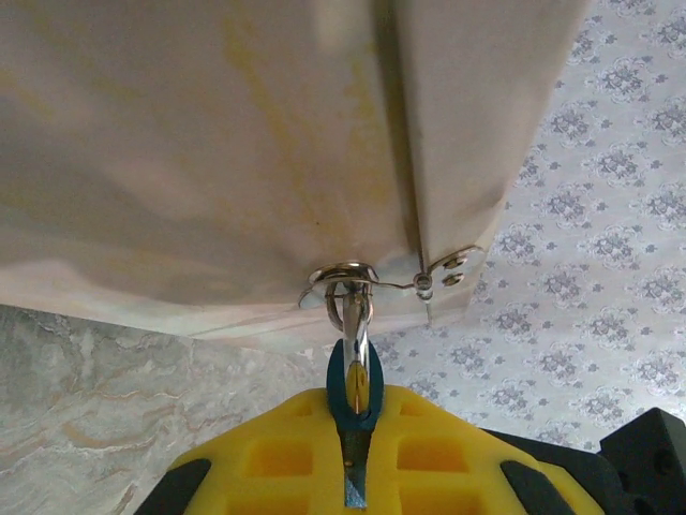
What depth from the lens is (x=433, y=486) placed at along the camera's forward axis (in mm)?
58

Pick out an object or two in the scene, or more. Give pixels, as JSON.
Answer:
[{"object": "small metal ring", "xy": [343, 275]}]

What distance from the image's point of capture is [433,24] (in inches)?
1.61

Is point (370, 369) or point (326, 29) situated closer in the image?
point (326, 29)

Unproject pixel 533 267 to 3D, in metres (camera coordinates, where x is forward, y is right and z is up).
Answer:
(0.619, 0.273, -0.014)

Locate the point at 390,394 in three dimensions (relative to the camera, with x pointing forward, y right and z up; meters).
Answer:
(0.086, 0.009, -0.028)

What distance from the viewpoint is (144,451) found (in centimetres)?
17.8

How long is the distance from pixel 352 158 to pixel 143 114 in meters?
0.03

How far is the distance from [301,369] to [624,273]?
491 millimetres

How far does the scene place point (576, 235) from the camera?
60.4 cm

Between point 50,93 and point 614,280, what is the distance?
0.69 m

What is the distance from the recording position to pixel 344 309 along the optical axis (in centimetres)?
9.0

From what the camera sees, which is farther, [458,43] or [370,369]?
[370,369]

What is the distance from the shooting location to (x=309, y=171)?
6.1 centimetres

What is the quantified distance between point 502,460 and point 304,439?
3.2cm

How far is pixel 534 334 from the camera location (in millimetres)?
622

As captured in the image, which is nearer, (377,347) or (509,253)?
(509,253)

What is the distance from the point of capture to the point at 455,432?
0.233 ft
